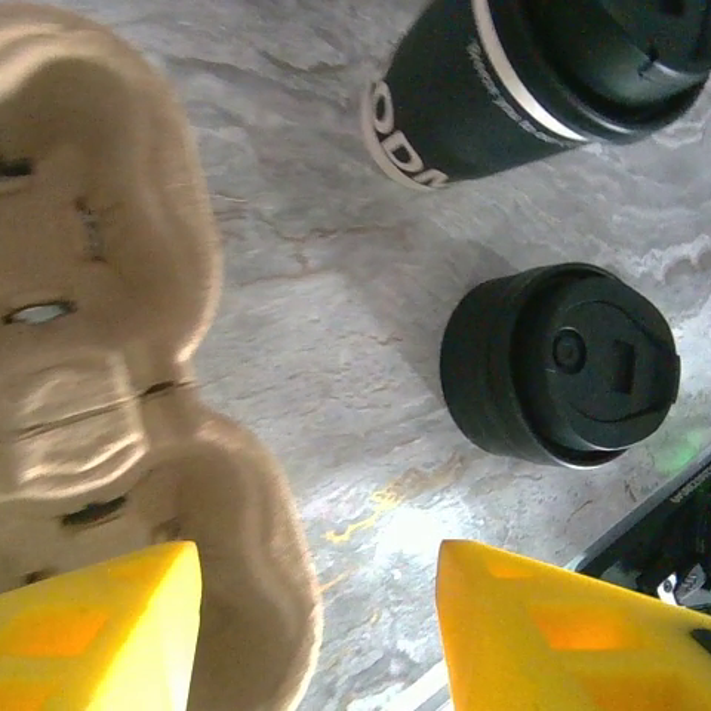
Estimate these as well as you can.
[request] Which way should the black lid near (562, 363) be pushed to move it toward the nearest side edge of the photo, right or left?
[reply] Right
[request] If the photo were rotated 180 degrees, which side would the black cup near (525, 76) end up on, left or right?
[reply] Left
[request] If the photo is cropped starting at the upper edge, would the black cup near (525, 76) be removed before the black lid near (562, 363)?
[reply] Yes
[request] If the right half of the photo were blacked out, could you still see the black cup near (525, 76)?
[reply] No
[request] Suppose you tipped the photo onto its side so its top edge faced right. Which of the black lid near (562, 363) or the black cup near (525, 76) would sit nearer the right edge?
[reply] The black cup
